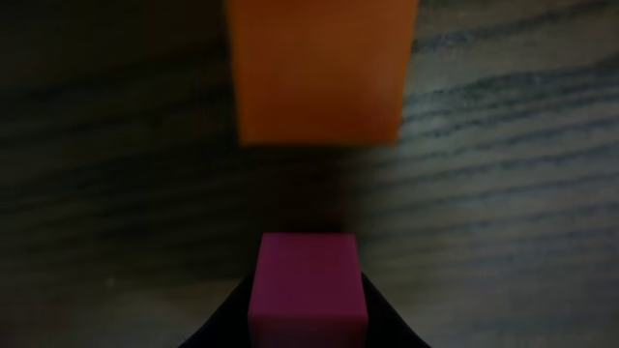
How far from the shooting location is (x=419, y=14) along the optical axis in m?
0.066

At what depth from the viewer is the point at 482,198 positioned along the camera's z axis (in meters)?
0.089

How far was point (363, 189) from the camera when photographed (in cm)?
8.7

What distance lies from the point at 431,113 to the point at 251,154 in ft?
0.151

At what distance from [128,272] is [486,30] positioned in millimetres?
121

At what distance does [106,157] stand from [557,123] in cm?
11.6

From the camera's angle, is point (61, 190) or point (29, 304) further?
point (29, 304)

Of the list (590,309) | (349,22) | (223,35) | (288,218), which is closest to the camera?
(349,22)

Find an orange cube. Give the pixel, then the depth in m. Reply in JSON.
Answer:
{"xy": [319, 71], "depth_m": 0.047}

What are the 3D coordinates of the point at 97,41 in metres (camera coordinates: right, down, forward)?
(-0.045, -0.029, 0.068)

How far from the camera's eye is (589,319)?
11.6cm

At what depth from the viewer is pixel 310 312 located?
0.228 ft

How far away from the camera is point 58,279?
0.337 feet

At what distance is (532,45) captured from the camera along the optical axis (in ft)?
0.228

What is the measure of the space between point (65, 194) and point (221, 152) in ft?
0.154

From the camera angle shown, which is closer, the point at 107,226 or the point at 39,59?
the point at 39,59

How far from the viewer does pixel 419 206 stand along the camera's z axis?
0.090 m

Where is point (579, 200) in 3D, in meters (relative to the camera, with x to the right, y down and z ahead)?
(0.080, 0.007, 0.089)

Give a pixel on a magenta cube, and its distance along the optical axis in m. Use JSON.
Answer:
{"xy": [309, 275], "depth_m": 0.079}
